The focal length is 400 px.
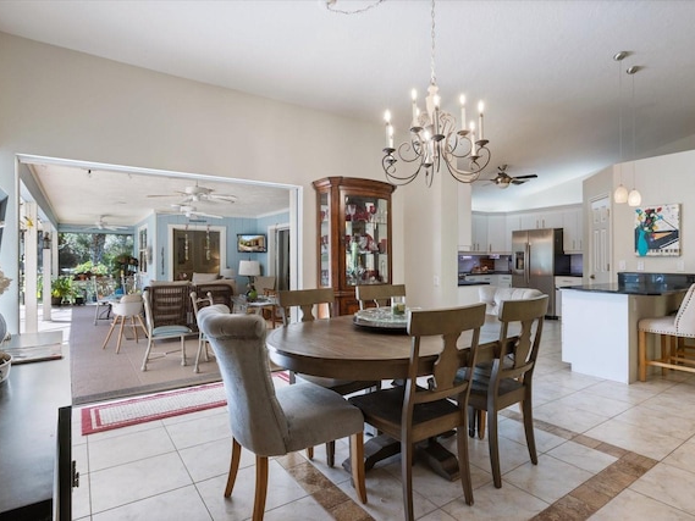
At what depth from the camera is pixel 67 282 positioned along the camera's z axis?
10.7m

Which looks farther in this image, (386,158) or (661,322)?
(661,322)

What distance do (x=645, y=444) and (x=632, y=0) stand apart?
3.00 metres

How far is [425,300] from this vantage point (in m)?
5.07

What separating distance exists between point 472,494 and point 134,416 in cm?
246

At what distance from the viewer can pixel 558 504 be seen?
6.09 feet

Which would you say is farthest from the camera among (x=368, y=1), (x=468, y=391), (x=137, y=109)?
(x=137, y=109)

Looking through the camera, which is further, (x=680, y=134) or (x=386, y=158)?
(x=680, y=134)

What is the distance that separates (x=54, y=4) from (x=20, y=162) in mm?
1147

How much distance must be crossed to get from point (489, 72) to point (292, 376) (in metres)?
3.21

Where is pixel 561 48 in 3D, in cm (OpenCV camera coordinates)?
(181, -179, 327)

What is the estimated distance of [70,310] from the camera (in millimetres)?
10019

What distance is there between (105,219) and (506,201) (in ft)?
33.6

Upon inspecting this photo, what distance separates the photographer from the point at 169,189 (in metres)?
6.84

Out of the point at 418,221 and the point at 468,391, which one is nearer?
the point at 468,391

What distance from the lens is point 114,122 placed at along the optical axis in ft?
10.7

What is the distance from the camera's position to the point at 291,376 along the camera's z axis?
117 inches

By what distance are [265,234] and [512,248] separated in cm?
591

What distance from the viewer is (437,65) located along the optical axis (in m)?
3.47

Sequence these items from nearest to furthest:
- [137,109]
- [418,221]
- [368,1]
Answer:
1. [368,1]
2. [137,109]
3. [418,221]

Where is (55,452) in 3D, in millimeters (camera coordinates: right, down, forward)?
(-597, 393, 837)

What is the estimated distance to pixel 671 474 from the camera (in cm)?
207

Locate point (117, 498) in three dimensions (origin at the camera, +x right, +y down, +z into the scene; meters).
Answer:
(-1.14, 1.19, 2.03)
